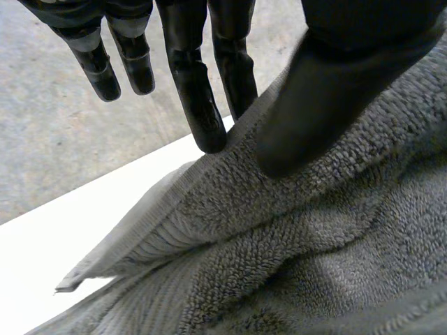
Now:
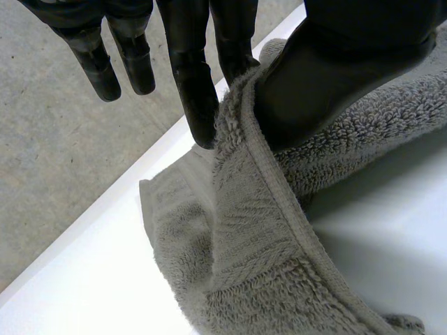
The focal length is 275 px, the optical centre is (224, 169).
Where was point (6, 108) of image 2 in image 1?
[10, 71]
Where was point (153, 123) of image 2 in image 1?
[157, 131]
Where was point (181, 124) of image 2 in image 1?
[185, 142]
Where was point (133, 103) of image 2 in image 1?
[143, 106]
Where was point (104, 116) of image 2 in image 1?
[109, 109]
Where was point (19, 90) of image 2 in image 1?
[30, 57]
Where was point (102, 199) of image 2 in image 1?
[75, 193]
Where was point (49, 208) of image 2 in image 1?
[17, 185]
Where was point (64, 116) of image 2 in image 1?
[68, 97]
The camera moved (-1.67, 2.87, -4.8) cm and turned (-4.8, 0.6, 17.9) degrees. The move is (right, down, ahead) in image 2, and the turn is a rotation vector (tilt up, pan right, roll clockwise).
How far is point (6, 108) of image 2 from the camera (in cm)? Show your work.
Same point in image 1: (10, 71)
Lens distortion: small
With the camera's turn undone = (10, 71) rotated by (4.8, -0.6, -17.9) degrees = (-24, 118)
Shift in x = -24 - 6 = -30 px
Pixels from centre = -24 - 224 = -248 px
Depth = (focal length · move right - pixels from centre · move ahead) / shift = (275 · (-1.67) - (-248) · (-4.8)) / (-30) = (-459.25 - 1190.4) / (-30) = -1649.65 / (-30) = 55.0 cm
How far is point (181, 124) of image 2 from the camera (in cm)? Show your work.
Same point in image 1: (185, 142)
Lens distortion: small
With the camera's turn undone = (185, 142) rotated by (4.8, -0.6, -17.9) degrees = (172, 133)
Shift in x = 172 - 181 = -9 px, too small to triangulate
Depth by eye ≈ 67.7 cm
